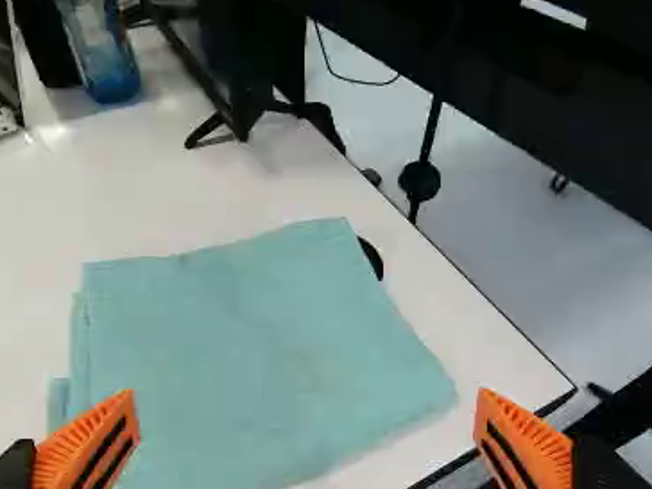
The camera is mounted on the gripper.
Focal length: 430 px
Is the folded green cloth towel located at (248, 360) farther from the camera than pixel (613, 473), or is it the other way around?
folded green cloth towel located at (248, 360)
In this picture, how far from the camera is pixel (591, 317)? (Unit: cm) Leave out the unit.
134.8
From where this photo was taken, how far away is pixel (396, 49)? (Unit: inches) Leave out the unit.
23.0
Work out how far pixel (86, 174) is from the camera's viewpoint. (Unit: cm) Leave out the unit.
46.8
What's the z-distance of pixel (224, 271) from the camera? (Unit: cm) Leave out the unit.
36.2
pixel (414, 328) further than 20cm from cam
yes
